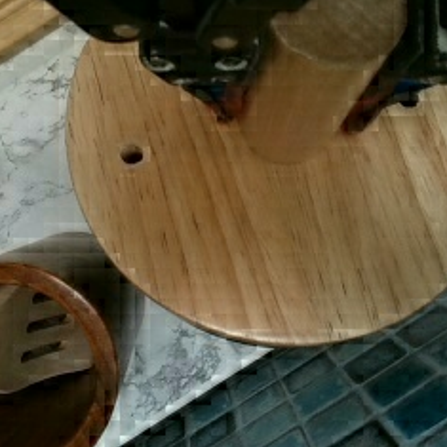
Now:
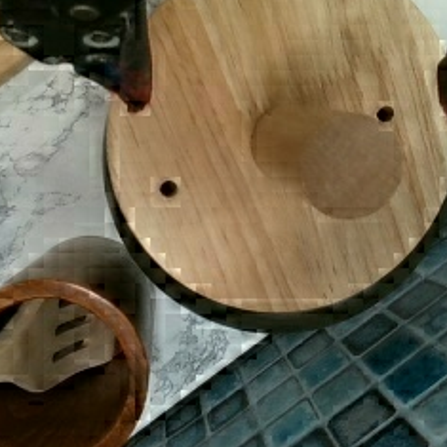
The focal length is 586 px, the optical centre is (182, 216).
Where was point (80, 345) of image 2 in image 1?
[57, 346]
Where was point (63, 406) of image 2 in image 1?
[29, 411]
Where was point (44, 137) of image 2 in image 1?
[40, 123]
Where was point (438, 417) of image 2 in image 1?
out of view
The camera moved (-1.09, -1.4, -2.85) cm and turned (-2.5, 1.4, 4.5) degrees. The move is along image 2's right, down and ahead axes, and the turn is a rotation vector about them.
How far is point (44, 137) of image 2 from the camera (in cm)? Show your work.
Same point in image 1: (40, 123)
Lens distortion: small
Corrected for the turn = (40, 123) rotated by (2.5, -1.4, -4.5) degrees = (16, 108)
Disparity in y = 108 - 137 = -29 px
Pixels from centre = 108 - 216 = -108 px
Depth = (focal length * move down - pixels from centre * move ahead) / disparity = (586 * (-1.4) - (-108) * (-2.85)) / (-29) = (-820.4 - 307.8) / (-29) = -1128.2 / (-29) = 38.9 cm
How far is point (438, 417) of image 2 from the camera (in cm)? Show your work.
Same point in image 1: out of view, so can't triangulate
Depth ≈ 25.0 cm
